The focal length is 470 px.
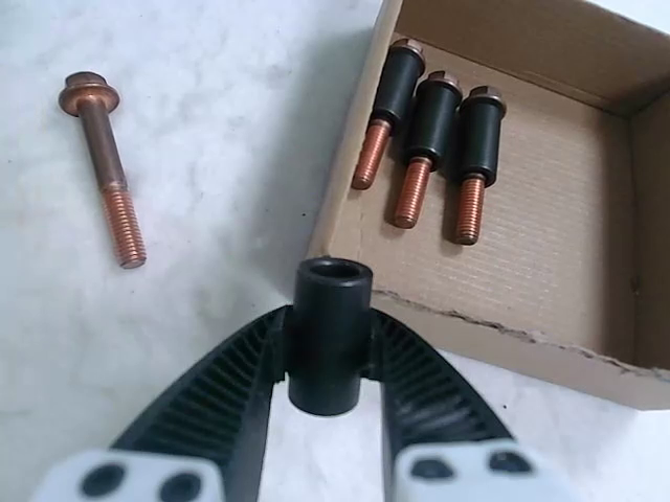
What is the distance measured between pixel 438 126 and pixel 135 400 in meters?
0.152

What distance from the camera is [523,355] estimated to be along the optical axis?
160 millimetres

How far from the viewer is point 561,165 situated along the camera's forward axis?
22.6 cm

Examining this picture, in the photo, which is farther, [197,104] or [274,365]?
[197,104]

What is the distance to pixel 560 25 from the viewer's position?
208mm

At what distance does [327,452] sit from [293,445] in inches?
0.46

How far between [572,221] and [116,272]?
0.191m

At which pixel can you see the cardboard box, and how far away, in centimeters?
(586,231), 21.6 centimeters

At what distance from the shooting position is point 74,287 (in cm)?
16.0

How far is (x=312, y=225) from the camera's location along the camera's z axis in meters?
0.187

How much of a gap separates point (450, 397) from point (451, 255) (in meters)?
0.108

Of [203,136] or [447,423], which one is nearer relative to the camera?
[447,423]

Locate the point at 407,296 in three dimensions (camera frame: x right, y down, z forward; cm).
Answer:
(2.4, 1.8, 18.4)

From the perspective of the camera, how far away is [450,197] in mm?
205

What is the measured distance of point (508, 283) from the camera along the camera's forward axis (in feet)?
0.646

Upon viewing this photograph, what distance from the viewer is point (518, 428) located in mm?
177

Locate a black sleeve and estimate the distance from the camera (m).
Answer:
[332, 303], 0.115 m

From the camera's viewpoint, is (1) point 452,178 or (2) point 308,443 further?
(1) point 452,178

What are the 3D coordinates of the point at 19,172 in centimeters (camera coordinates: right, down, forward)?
(-11.7, -2.9, 17.0)
